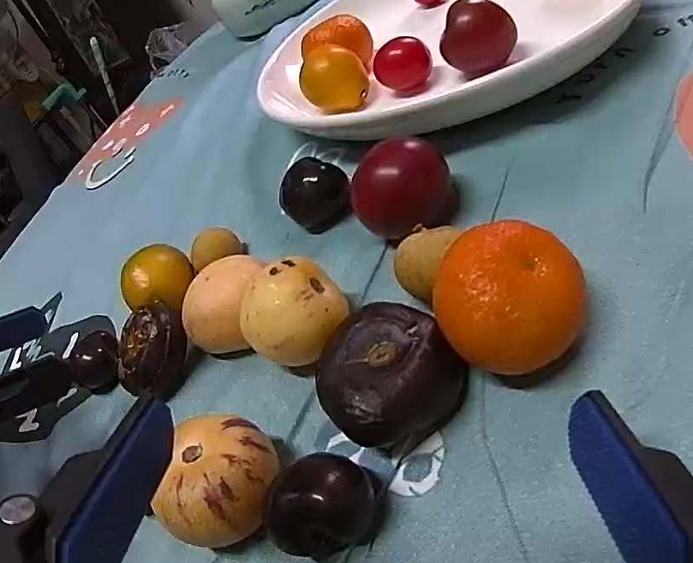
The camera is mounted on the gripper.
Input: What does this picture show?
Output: It shows a gripper over a cloth-covered surface scattered with various fruits, with more fruits on a white plate behind them.
Input: For this image, determine the depth of the spot at (355, 388). Answer in millimetres. A rough figure will do.
Output: 150
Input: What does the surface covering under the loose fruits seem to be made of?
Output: It seems to be made of fabric, with visible creases.
Input: Order the spot at (219, 180) and the orange mandarin at (508, 296) by distance to the camera: which is closest?
Output: orange mandarin at (508, 296)
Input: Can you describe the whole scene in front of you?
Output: An assortment of round fruits in orange, yellow, tan, red and dark purple is spread over a blue-green cloth with printed designs. A white plate at the top holds a few more small fruits, and a pale rounded object is partly visible behind it. Dark gripper fingers with blue pads reach in from the sides, and the background at the upper left is dim and cluttered.
Input: Is the spot at (367, 14) or is the dark plum at (322, 503) the farther one from the camera?
Output: spot at (367, 14)
